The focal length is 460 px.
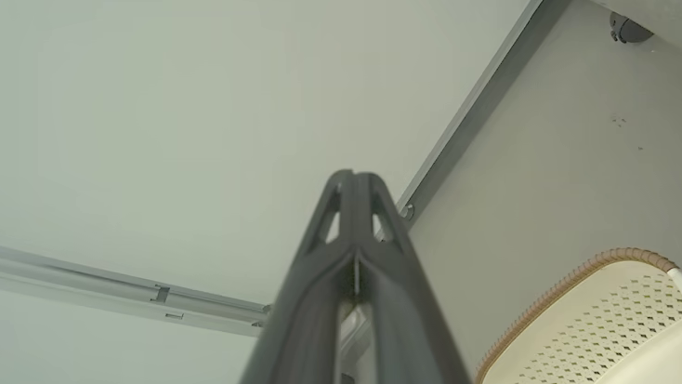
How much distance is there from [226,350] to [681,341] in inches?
32.07

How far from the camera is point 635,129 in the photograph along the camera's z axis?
0.584 meters

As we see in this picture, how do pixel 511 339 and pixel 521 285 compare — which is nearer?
pixel 511 339

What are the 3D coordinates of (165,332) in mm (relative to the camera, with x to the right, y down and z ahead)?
(-362, 289, 966)

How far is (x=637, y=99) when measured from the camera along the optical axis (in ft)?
1.938

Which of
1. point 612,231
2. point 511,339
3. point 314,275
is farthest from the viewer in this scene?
point 612,231

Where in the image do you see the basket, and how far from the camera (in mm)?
(657, 373), 489 mm

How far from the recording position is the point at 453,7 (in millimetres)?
736

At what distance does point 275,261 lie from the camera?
107.0 cm

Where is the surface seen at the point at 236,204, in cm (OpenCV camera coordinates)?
(-21.8, 2.5, 95.6)

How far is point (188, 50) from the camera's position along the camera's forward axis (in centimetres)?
74.6

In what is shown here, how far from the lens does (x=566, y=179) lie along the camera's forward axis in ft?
2.209

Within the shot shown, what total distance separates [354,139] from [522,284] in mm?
390

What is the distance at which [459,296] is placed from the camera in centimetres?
83.7

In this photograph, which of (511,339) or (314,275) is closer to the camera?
(314,275)

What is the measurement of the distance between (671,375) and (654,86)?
1.120 feet

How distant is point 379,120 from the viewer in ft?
2.824

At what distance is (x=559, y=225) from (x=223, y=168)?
604 millimetres
